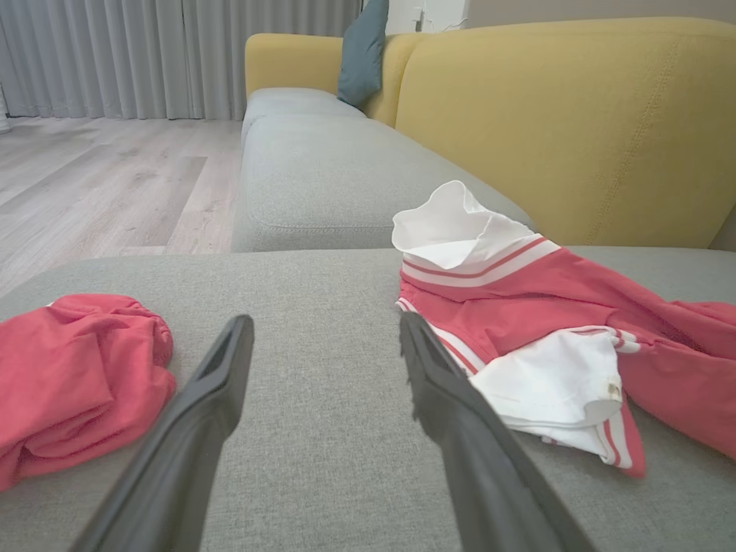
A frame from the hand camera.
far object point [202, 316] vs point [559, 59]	point [559, 59]
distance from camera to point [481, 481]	6 cm
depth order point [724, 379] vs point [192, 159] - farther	point [192, 159]
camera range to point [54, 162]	186 cm
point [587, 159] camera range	69 cm
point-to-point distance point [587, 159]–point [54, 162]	244 cm
